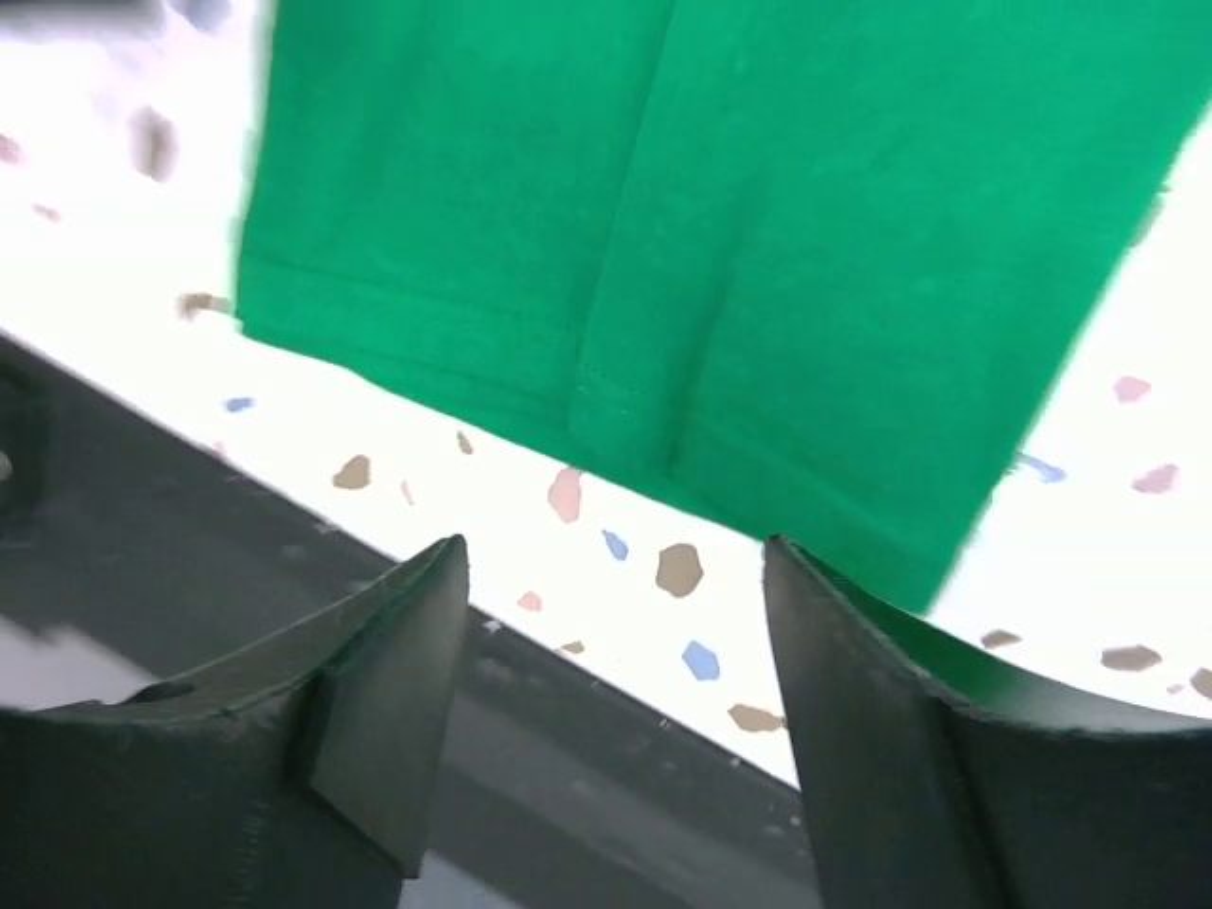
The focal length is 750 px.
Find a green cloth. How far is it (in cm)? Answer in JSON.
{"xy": [764, 260], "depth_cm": 18.3}
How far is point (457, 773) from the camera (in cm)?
26.8
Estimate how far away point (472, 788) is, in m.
0.272
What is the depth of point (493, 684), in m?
0.256
